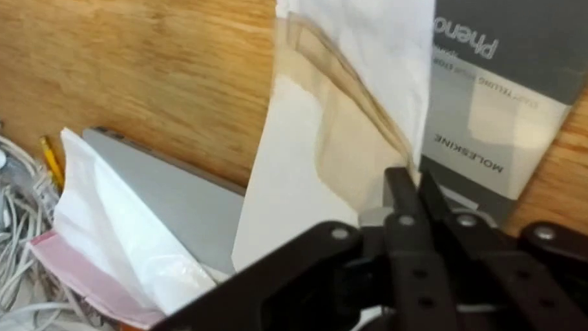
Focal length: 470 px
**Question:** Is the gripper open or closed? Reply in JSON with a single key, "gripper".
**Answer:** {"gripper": "closed"}

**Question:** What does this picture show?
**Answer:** A black robot gripper is over a wooden surface with a grey Moleskine item, white and tan sheet-like material, a flat grey object, a white and pink wrapper or cloth, and a tangle of white cables.

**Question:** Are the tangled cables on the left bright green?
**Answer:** No, they're white.

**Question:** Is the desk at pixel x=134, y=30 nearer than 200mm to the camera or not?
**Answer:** no

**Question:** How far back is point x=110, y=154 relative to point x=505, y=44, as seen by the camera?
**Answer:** 203mm

